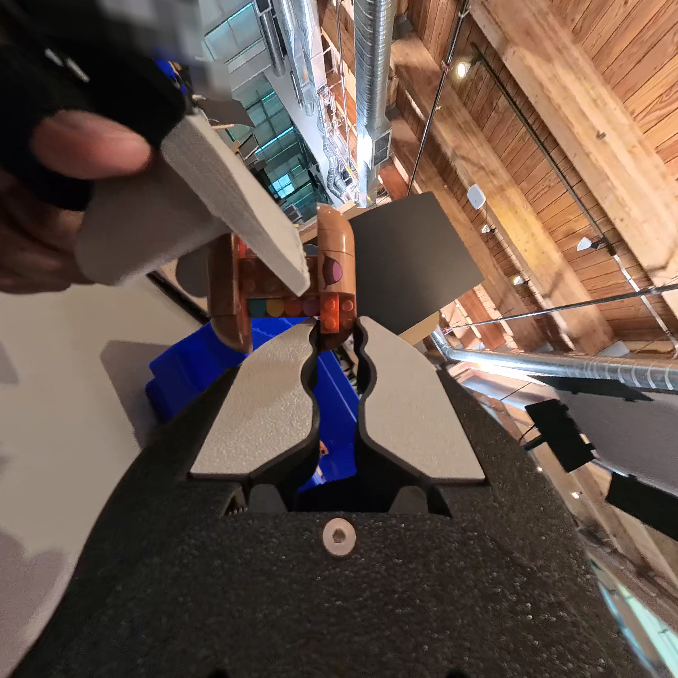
Prompt: please estimate depth for point (x=446, y=165)
[A] 14.1 ft [B] 25.5 ft [C] 4.3 ft [D] 7.8 ft
Response: A

Prompt: At what distance from the camera does point (x=238, y=310) appear?
[A] 0.4 ft [B] 0.2 ft
Response: A

Prompt: Depth to point (x=395, y=60), please.
[A] 65.0 ft [B] 11.2 ft [C] 20.1 ft [D] 36.1 ft
Response: B

